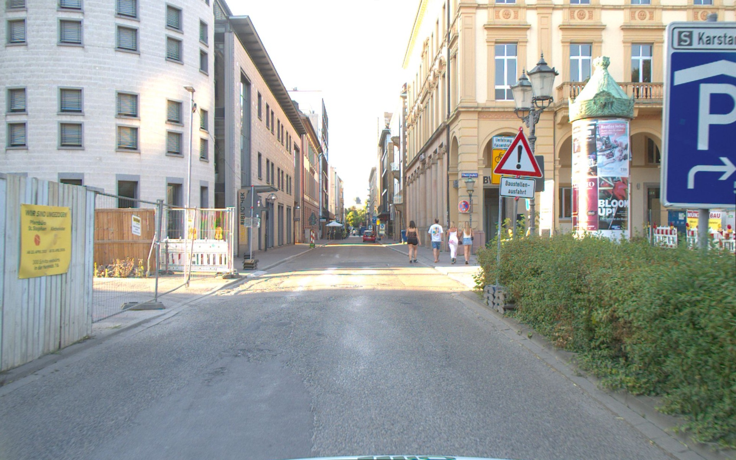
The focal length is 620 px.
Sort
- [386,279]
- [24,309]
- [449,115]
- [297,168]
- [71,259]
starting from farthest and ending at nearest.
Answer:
1. [297,168]
2. [449,115]
3. [386,279]
4. [71,259]
5. [24,309]

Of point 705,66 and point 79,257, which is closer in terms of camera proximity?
point 705,66

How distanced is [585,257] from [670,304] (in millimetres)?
2489

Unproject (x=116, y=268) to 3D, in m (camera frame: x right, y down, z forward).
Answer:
(-7.64, 1.21, 18.39)

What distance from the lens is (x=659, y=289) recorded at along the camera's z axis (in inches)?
185

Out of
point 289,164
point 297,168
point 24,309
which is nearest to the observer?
point 24,309

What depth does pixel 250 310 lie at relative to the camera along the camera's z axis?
11.4 m

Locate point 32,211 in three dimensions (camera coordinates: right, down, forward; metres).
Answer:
(-3.82, -0.16, 6.92)

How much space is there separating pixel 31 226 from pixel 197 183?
19645 millimetres

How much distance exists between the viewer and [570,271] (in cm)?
714

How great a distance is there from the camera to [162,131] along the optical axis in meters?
24.5

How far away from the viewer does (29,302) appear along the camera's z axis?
6989 mm

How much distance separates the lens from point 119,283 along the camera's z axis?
16.2m

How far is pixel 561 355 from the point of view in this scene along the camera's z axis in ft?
23.9

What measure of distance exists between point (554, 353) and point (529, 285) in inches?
68.0

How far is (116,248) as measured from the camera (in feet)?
63.4

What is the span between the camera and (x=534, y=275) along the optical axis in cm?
865

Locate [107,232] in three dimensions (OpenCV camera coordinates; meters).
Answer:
(-8.30, 0.18, 19.26)

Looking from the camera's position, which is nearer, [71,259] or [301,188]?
[71,259]

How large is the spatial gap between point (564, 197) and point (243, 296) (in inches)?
1044

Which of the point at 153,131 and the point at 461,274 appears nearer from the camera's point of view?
the point at 461,274

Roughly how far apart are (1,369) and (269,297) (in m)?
7.16

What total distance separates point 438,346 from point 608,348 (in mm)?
2208
